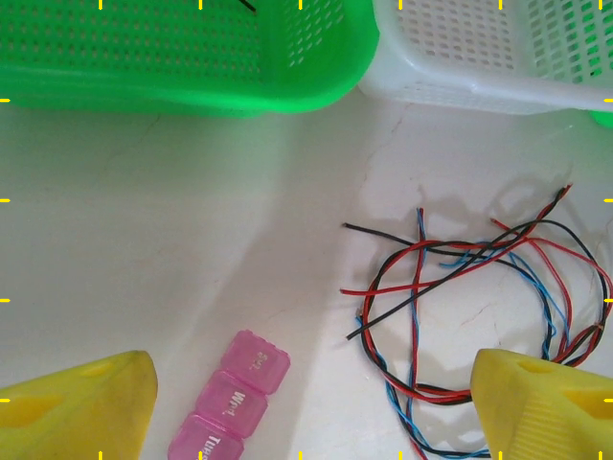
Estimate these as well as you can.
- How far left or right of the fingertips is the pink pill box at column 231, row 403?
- 4.9cm left
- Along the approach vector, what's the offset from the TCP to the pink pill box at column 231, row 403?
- about 9.1cm
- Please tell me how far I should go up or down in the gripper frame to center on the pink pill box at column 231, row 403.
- 12.4cm down
